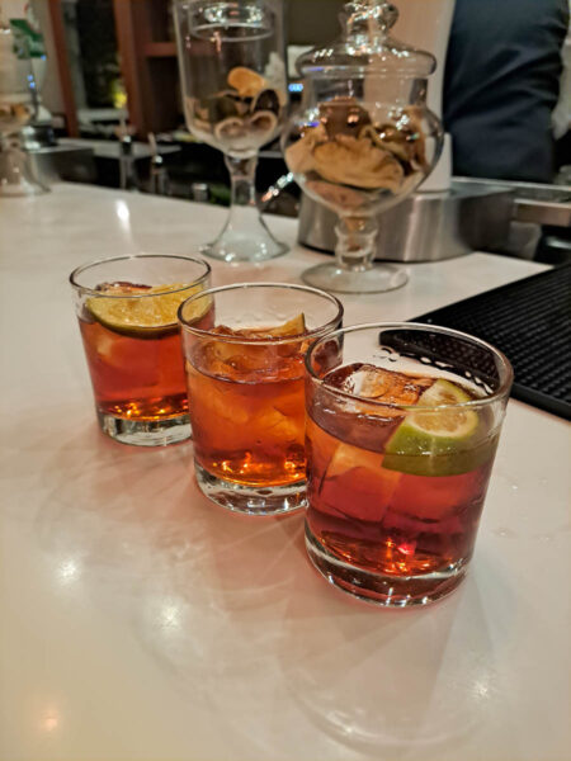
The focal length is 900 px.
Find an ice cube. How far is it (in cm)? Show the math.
Position in the image: (378, 383)
Edges: (326, 376), (428, 387)
Span in the image = sqrt((428 - 326)^2 + (387 - 376)^2) = 103 px
True span: about 4.4 cm
Depth = focal length * true span / span in the image = 900 * 4.4 / 103 = 38.4 cm
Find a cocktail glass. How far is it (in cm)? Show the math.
Position in the image: (400, 455)
Edges: (382, 603), (415, 326)
Span in the image = sqrt((415 - 382)^2 + (603 - 326)^2) = 279 px
True span: about 11.0 cm
Depth = focal length * true span / span in the image = 900 * 11.0 / 279 = 35.5 cm
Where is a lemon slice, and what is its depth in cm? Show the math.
Position in the image: (140, 307)
Edges: (90, 312), (202, 288)
Span in the image = sqrt((202 - 90)^2 + (312 - 288)^2) = 115 px
True span: about 5.7 cm
Depth = focal length * true span / span in the image = 900 * 5.7 / 115 = 44.6 cm
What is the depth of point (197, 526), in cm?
40.5
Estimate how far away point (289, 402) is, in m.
0.402
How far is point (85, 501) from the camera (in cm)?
42.4
